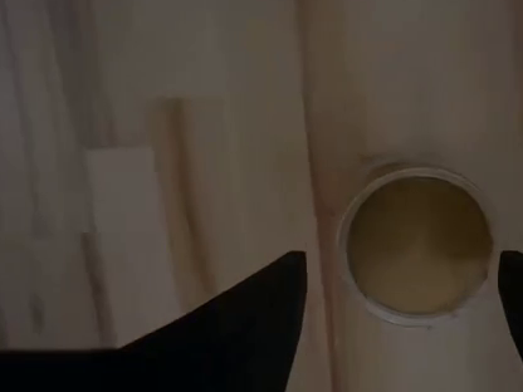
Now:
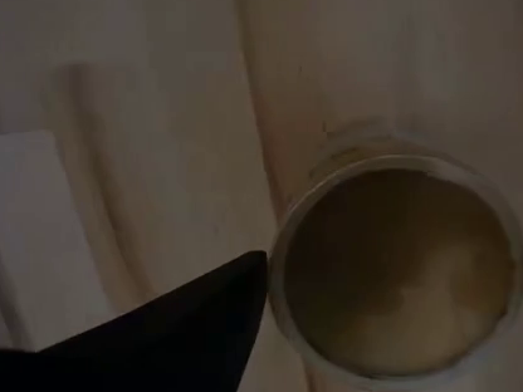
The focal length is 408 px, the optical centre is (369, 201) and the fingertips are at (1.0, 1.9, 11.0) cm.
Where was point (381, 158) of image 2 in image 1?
[408, 170]
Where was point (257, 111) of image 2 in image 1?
[309, 139]
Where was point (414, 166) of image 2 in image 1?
[431, 175]
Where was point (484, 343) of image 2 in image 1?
[471, 298]
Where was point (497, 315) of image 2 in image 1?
[480, 279]
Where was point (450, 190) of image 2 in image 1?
[453, 190]
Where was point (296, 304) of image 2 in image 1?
[352, 265]
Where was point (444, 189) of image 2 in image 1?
[449, 190]
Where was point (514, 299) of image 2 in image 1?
[492, 269]
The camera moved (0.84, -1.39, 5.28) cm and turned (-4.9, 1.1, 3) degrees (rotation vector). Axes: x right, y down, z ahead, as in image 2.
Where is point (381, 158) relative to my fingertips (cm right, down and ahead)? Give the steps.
Match in image 1: (408, 170)
Lens distortion: small
Without the rotation = (408, 170) rotated by (4.9, -1.1, -3) degrees = (398, 133)
Shift in y = 133 - 158 = -25 px
Pixels from centre = 133 - 201 = -68 px
Depth = (focal length * move down - pixels from centre * move ahead) / shift = (408 * (-1.39) - (-68) * 5.28) / (-25) = (-567.12 - (-359.04)) / (-25) = -208.08 / (-25) = 8.3 cm
Right of the camera = (x - centre x) * depth / focal length = (381 - 369) * 8.3 / 408 = 0.2 cm
Down from the camera = (y - centre y) * depth / focal length = (158 - 201) * 8.3 / 408 = -0.9 cm
Offset = (right, down, depth) - fingertips = (0.2, -0.9, 8.3) - (1.0, 1.9, 11.0) = (-0.8, -2.8, -2.7) cm
Between the fingers? no
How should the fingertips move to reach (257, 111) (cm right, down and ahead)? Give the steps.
Match in image 1: (309, 139)
Lens distortion: small
Without the rotation = (309, 139) rotated by (4.9, -1.1, -3) degrees = (296, 106)
Shift in x = 296 - 257 = 39 px
Pixels from centre = 296 - 369 = -73 px
Depth = (focal length * move right - pixels from centre * move ahead) / shift = (408 * 0.84 - (-73) * 5.28) / 39 = (342.72 - (-385.44)) / 39 = 728.16 / 39 = 18.7 cm
Right of the camera = (x - centre x) * depth / focal length = (257 - 369) * 18.7 / 408 = -5.1 cm
Down from the camera = (y - centre y) * depth / focal length = (111 - 201) * 18.7 / 408 = -4.1 cm
Offset = (right, down, depth) - fingertips = (-5.1, -4.1, 18.7) - (1.0, 1.9, 11.0) = (-6.1, -6.0, 7.7) cm
Between the fingers? no
